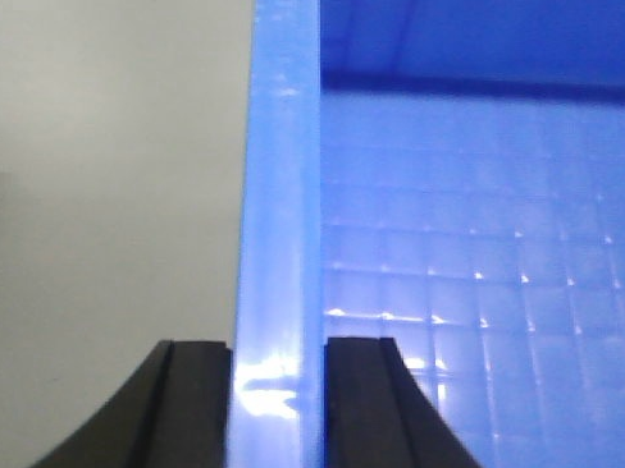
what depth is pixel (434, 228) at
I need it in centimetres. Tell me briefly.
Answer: Approximately 29.7 cm.
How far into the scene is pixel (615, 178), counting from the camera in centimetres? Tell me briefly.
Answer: It's roughly 32.5 cm from the lens.
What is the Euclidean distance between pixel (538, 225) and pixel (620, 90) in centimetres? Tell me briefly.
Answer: Just about 8.2 cm.
